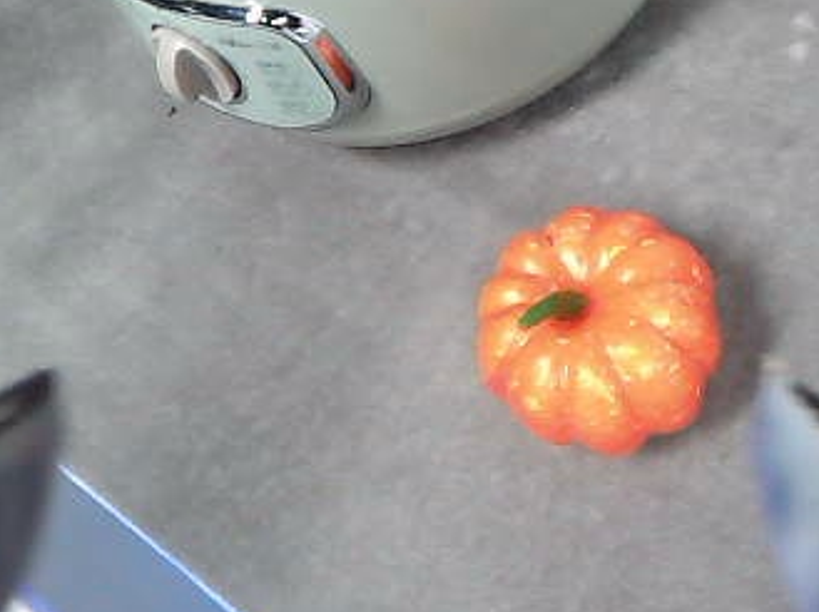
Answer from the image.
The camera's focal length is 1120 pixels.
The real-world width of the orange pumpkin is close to 3in.
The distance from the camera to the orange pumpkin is 14in.
